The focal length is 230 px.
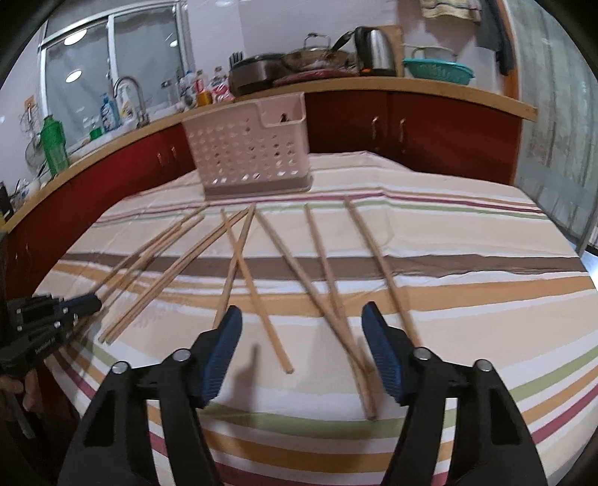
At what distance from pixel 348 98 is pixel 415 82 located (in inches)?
8.43

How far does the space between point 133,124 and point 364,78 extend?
1.289 m

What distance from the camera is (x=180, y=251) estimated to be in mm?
257

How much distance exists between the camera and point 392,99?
485mm

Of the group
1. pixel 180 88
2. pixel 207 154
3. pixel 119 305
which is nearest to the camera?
pixel 119 305

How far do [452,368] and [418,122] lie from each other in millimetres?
624

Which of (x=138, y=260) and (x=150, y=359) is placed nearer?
(x=150, y=359)

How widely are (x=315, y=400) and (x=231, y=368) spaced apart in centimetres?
6.1

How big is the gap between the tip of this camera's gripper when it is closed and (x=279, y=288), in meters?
0.065

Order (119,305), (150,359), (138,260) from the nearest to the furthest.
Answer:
1. (150,359)
2. (119,305)
3. (138,260)

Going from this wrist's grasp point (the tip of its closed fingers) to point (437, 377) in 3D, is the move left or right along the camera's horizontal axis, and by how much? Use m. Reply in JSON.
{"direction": "right", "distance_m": 0.046}

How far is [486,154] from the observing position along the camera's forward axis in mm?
399

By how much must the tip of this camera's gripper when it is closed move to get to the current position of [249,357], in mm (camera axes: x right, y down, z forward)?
(-36, 36, 15)

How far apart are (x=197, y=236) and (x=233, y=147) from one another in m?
0.136

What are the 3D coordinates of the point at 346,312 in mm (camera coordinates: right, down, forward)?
(34, 44, 163)

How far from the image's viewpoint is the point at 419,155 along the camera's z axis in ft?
1.760

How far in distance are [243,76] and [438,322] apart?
4.118ft

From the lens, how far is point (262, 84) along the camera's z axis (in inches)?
35.04

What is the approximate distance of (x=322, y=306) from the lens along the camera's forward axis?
167 millimetres

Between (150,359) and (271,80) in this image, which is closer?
(150,359)

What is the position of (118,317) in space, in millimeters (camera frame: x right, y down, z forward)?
(-194, 69, 180)

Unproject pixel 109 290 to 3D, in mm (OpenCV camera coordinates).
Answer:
(-245, 49, 215)

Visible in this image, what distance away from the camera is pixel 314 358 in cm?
13.9

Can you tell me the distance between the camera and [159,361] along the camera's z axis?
0.142 metres

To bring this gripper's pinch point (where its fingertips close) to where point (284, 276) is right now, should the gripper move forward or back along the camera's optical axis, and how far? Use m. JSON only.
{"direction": "forward", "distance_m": 0.073}

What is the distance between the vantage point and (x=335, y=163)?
439mm

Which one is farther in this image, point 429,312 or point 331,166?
point 331,166
